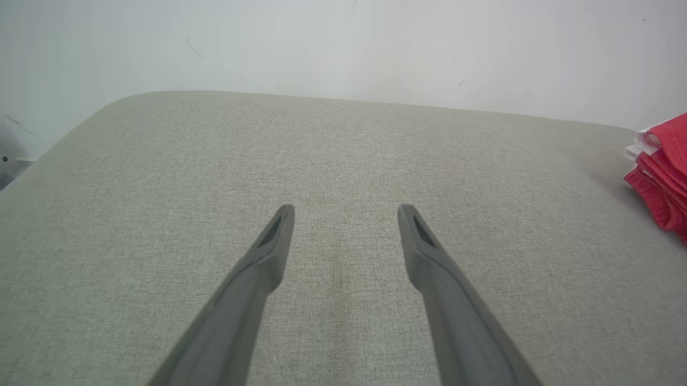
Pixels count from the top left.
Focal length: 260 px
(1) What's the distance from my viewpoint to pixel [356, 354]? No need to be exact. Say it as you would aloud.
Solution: fifteen centimetres
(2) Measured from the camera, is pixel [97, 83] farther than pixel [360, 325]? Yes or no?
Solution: yes
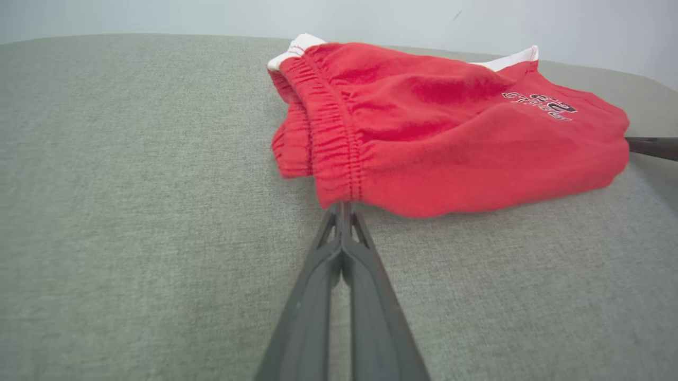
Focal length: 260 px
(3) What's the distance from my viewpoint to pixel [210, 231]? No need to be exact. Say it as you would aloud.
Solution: twelve centimetres
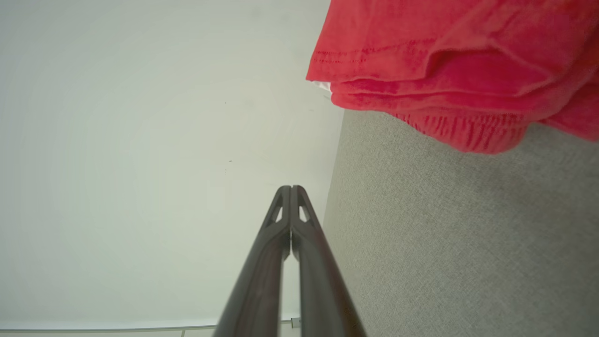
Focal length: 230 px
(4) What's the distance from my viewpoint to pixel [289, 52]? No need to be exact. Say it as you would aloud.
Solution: forty-seven centimetres
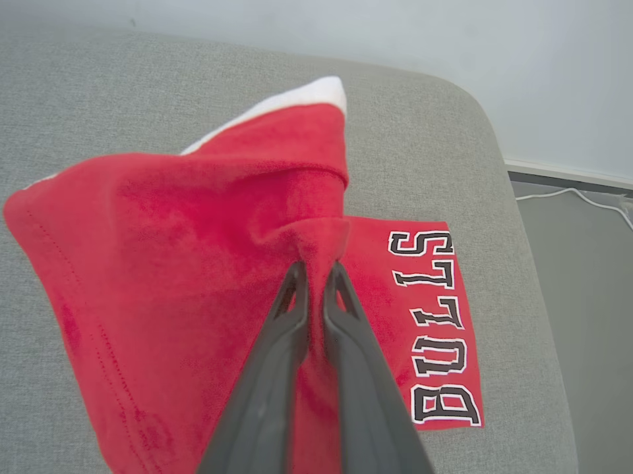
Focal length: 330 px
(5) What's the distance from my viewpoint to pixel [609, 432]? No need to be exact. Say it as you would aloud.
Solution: fifty-four centimetres
